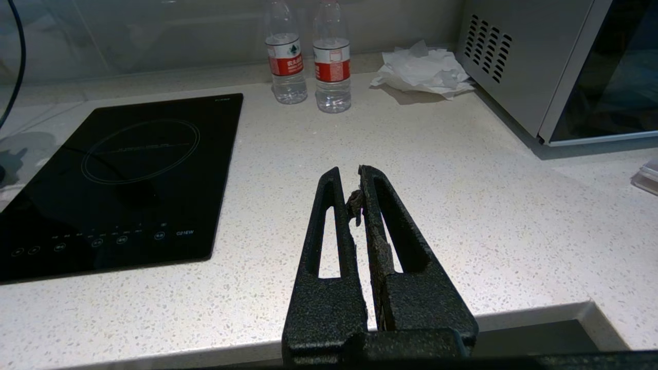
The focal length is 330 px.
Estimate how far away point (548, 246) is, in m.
0.37
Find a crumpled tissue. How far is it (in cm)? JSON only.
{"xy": [422, 69], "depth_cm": 66.2}
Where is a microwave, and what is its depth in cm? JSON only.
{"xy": [518, 57], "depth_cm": 49.7}
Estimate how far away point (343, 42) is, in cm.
55.2
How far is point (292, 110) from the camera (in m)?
0.64
